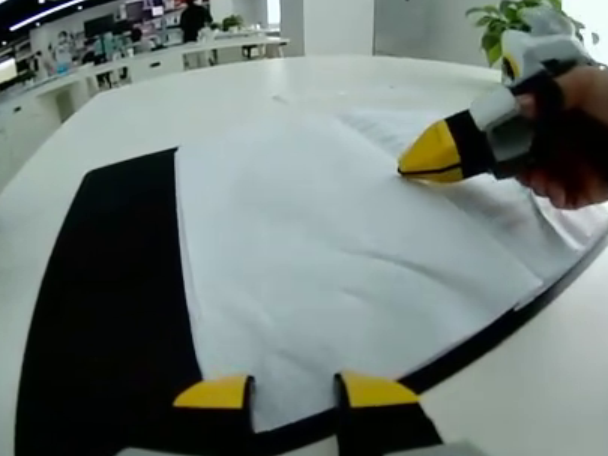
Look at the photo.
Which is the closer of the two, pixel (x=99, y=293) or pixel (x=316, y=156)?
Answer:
Pixel (x=99, y=293) is nearer.
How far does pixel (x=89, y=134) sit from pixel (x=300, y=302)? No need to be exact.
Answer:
About 0.49 m, straight-line.
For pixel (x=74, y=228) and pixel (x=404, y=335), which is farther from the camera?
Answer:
Pixel (x=74, y=228).
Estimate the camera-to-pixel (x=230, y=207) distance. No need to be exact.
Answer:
Roughly 0.22 m from the viewpoint.
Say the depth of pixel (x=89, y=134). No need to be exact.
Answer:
Close to 0.42 m.
